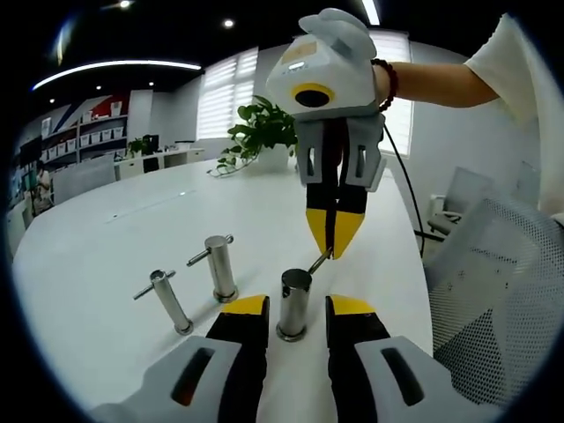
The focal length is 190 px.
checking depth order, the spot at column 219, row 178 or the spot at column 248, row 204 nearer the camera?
I'd say the spot at column 248, row 204.
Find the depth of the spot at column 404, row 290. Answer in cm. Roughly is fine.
The spot at column 404, row 290 sits about 18 centimetres away.
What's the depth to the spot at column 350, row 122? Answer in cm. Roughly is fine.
The spot at column 350, row 122 sits about 14 centimetres away.
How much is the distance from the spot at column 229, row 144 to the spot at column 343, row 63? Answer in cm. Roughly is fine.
The distance is about 350 centimetres.
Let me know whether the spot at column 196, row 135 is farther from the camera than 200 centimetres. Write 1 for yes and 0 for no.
1
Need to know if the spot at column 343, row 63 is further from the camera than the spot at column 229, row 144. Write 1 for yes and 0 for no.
0
